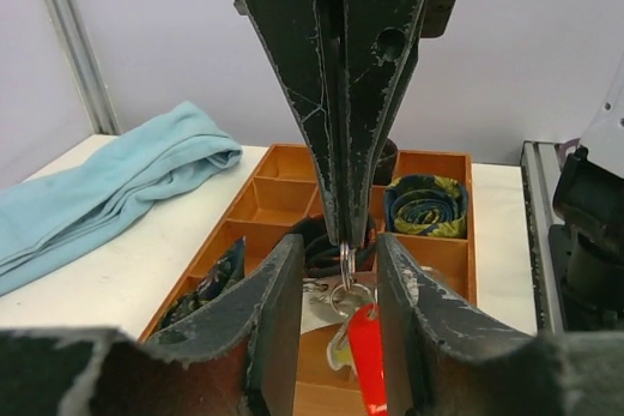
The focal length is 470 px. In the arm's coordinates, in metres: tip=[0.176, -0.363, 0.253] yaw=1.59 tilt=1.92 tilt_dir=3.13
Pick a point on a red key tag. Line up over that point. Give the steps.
Red key tag: pixel (364, 332)
Spot straight below the gripper: (338, 243)
Gap right in the image ≈ 0.005 m
Gap up in the image ≈ 0.003 m
Image right, in the arm's axes = (cos(yaw), sin(yaw)) = (cos(1.59), sin(1.59)) = (-0.019, 1.000)
Image up, in the arm's axes = (-sin(yaw), cos(yaw)) = (-1.000, -0.019)
Move = gap right * image right + gap up * image up = 0.005 * (-0.019, 1.000) + 0.003 * (-1.000, -0.019) = (-0.003, 0.005) m
New position = tip + move = (0.176, -0.363) + (-0.003, 0.005) = (0.173, -0.358) m
Distance to move = sqrt((-0.003)^2 + 0.005^2) = 0.006 m
Lined up before moving (within 0.02 m)? 0.006 < 0.02, so yes
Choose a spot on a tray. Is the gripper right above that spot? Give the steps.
Tray: pixel (279, 194)
Spot straight below the gripper: (338, 243)
Gap right in the image ≈ -0.090 m
Gap up in the image ≈ 0.357 m
Image right, in the arm's axes = (cos(yaw), sin(yaw)) = (cos(1.59), sin(1.59)) = (-0.019, 1.000)
Image up, in the arm's axes = (-sin(yaw), cos(yaw)) = (-1.000, -0.019)
Move = gap right * image right + gap up * image up = -0.090 * (-0.019, 1.000) + 0.357 * (-1.000, -0.019) = (-0.355, -0.097) m
New position = tip + move = (0.176, -0.363) + (-0.355, -0.097) = (-0.179, -0.460) m
Distance to move = sqrt((-0.355)^2 + (-0.097)^2) = 0.368 m
Lined up (within 0.02 m)? 0.368 >= 0.02, so no
